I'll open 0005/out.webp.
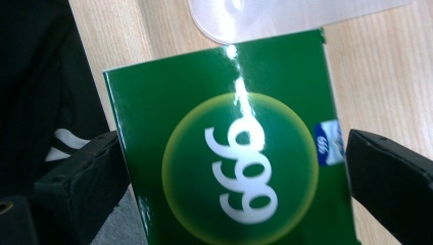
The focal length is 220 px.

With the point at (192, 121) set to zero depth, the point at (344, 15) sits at 8.2cm.
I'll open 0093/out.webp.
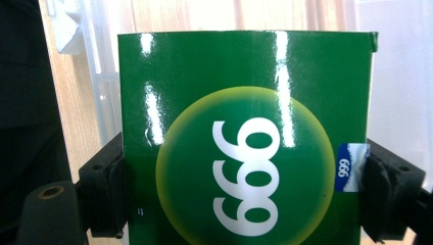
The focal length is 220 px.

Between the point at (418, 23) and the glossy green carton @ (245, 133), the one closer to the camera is the glossy green carton @ (245, 133).
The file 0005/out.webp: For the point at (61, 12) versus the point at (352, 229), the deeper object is the point at (61, 12).
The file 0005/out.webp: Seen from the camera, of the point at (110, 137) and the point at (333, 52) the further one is the point at (333, 52).
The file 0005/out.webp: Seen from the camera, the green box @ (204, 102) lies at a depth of 7.4cm.
